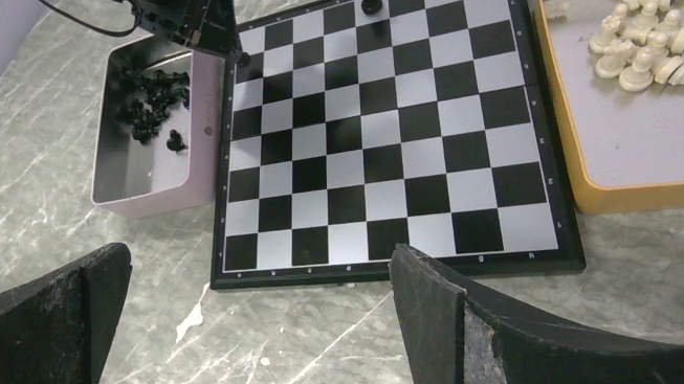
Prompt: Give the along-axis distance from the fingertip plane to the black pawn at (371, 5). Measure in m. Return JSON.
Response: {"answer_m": 0.324}

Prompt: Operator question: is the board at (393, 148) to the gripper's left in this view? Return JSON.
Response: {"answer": false}

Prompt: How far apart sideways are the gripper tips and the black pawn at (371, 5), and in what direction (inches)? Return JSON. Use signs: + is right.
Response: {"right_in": 3.6}

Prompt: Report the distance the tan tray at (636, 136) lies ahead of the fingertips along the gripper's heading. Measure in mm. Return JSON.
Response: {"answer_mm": 157}

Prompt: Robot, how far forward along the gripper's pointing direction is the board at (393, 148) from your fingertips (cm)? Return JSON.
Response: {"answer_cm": 18.9}

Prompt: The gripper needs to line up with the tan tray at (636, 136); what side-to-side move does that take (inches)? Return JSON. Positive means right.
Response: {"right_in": 10.2}

